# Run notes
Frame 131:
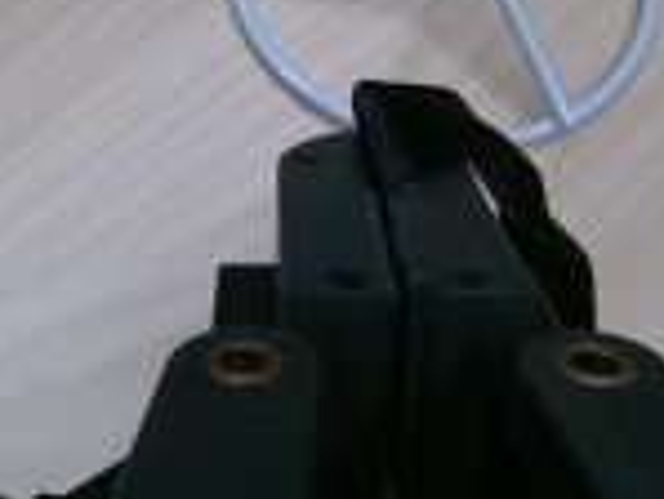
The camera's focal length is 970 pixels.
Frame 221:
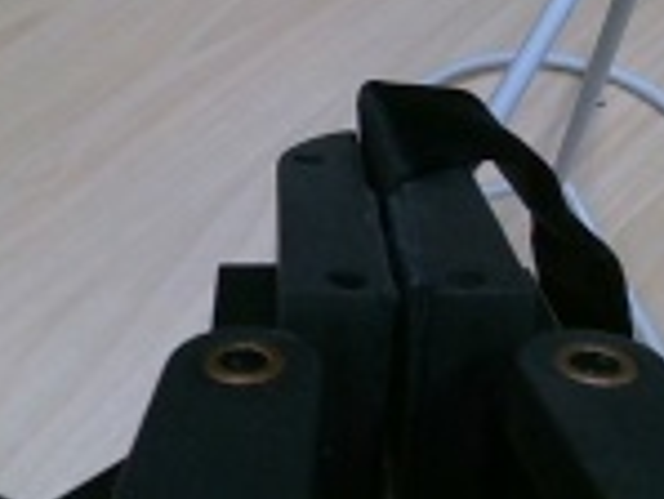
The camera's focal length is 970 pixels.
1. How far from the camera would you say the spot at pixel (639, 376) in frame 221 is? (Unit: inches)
3.0 in
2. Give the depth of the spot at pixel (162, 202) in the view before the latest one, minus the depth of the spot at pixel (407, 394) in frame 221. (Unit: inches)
7.3 in
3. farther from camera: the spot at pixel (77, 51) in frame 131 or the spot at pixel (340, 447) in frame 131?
the spot at pixel (77, 51) in frame 131
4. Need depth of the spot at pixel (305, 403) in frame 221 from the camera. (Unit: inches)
2.8 in
